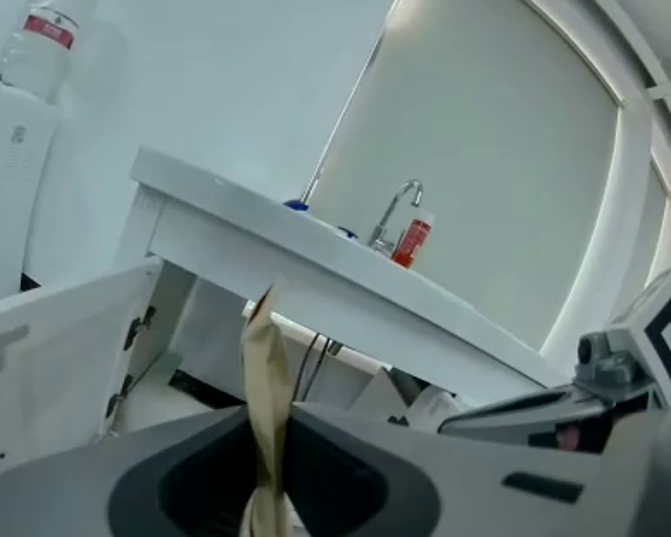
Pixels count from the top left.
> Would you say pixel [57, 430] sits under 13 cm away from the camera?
no
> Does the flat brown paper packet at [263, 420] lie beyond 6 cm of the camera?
yes
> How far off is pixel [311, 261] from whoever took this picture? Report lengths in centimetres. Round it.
36
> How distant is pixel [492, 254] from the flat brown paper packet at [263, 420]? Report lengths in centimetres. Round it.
128
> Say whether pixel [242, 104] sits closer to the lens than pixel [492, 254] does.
yes
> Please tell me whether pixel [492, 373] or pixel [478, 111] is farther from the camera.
pixel [478, 111]
